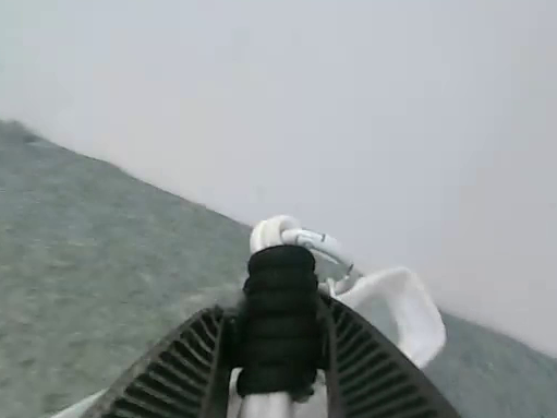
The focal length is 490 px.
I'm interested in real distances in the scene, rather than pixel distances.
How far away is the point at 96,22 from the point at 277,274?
379mm

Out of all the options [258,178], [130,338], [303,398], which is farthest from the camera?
[258,178]

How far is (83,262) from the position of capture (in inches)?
15.61

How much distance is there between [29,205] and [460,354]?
38.7 cm

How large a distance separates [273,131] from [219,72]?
65mm

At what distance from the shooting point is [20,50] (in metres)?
0.464

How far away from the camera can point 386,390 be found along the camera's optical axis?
0.292 ft

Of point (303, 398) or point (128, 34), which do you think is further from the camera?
point (128, 34)

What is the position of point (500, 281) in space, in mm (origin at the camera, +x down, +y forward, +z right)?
(61, 407, 188)

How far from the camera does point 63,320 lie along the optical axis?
34.5 centimetres

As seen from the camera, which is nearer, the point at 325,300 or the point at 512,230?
the point at 325,300

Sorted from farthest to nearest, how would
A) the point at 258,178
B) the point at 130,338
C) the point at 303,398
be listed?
the point at 258,178 → the point at 130,338 → the point at 303,398

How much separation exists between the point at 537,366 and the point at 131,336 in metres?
0.328

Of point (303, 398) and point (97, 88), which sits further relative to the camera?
point (97, 88)

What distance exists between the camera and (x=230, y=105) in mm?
422

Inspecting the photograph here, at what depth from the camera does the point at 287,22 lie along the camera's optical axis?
0.373 metres

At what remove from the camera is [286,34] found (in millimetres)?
378

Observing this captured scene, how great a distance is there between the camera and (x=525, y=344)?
1.365 feet

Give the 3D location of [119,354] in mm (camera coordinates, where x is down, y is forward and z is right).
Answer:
(95, 331, -103)

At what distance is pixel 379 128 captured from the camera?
1.269 feet

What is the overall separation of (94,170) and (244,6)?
0.224m

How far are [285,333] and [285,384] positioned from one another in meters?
0.011

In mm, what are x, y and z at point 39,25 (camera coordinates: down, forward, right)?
(-160, 444, -208)
